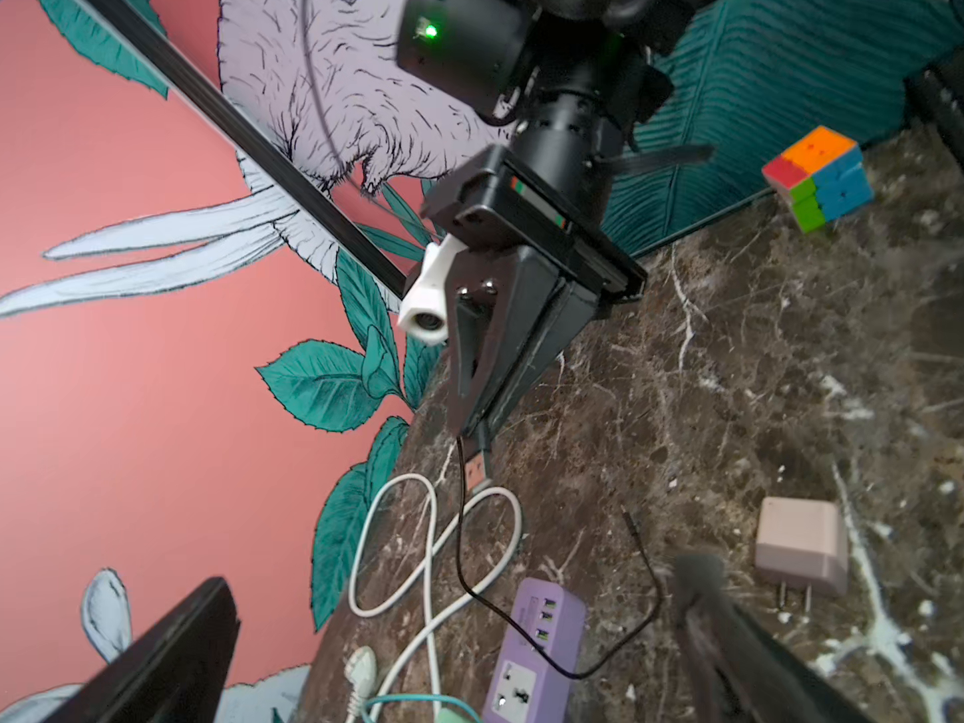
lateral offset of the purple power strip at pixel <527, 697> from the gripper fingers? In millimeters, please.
56 millimeters right.
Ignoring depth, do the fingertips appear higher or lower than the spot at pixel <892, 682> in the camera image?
Higher.
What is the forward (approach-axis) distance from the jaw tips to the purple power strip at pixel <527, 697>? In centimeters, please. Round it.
Approximately 12 centimeters.
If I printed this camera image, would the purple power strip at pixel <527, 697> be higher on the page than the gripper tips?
No.
